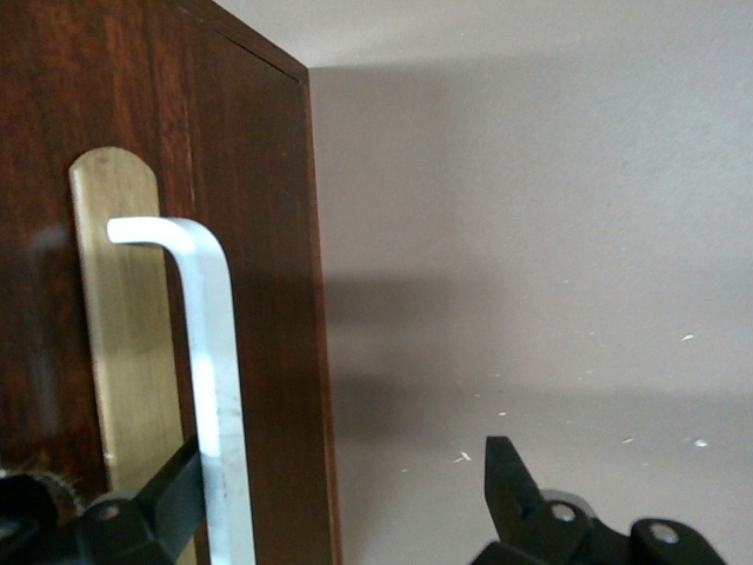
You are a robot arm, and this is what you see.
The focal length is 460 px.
Operator: In the robot's wrist image, does the tool tip move up or down to aim at the white bar handle seen at (x=194, y=247)? Answer in a sentence.
Robot: Going by the hand-eye camera, the hand must shift toward the white bar handle seen at (x=194, y=247) up.
Operator: Sideways move to line up with the white bar handle seen at (x=194, y=247), please. I need it in m. No need to be exact. Answer in a sentence.
Robot: The arm's lateral step to align the jaws with the white bar handle seen at (x=194, y=247) is 0.04m left.
Operator: Looking at this photo, what's the depth of the white bar handle seen at (x=194, y=247) (m)? No need to be exact. Answer in a sentence.
Robot: Relative to the camera, the white bar handle seen at (x=194, y=247) sits at a depth of 0.13m.
